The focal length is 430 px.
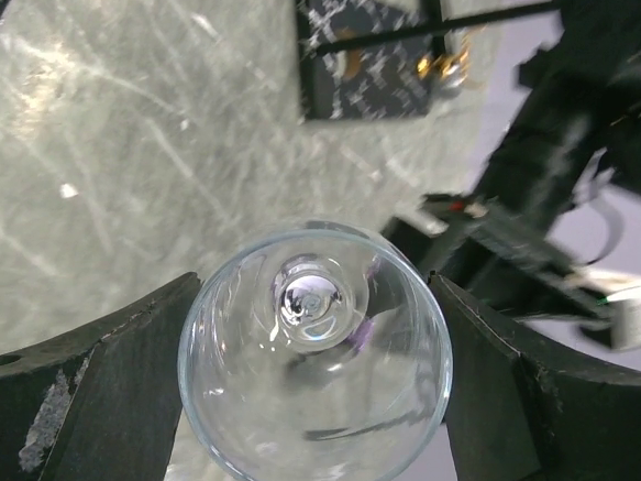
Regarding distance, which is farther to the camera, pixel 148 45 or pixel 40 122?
pixel 148 45

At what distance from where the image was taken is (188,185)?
37.1 cm

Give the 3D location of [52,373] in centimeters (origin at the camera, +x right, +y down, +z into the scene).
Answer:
(-4.5, 2.2, 7.3)

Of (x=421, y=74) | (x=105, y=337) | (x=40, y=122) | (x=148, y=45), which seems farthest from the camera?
(x=421, y=74)

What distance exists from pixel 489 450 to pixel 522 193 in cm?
19.6

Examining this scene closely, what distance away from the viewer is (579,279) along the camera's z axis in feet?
0.828

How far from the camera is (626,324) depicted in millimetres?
269

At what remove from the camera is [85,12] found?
0.964 feet

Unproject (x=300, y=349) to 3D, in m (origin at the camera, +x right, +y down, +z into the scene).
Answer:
(-0.007, 0.036, 0.143)

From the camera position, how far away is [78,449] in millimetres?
80

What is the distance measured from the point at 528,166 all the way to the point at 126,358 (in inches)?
9.54

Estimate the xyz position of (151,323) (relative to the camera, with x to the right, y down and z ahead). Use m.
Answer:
(-0.043, 0.021, 0.110)

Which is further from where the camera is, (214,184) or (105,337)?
(214,184)

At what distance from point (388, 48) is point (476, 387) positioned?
519 millimetres

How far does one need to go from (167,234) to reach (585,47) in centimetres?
31.9

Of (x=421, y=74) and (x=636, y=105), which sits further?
(x=421, y=74)

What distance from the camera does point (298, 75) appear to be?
0.452 metres

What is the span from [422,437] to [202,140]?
12.71 inches

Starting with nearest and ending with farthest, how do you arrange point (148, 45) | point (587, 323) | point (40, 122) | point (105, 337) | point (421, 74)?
point (105, 337), point (587, 323), point (40, 122), point (148, 45), point (421, 74)

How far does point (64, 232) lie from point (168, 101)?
0.422 ft

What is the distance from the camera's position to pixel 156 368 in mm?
113

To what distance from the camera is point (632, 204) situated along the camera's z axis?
66.7 cm

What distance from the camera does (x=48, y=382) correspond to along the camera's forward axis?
0.072m
